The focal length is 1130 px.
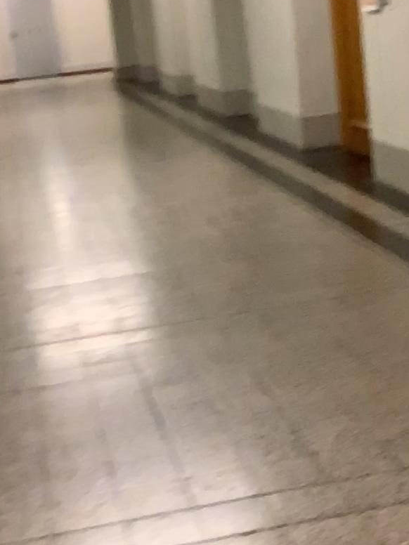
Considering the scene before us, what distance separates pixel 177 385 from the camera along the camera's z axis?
4.17 metres

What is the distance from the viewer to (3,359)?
182 inches

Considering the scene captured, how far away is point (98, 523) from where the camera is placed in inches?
125

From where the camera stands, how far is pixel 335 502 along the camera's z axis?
3158 mm

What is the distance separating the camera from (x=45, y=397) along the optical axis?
4185mm
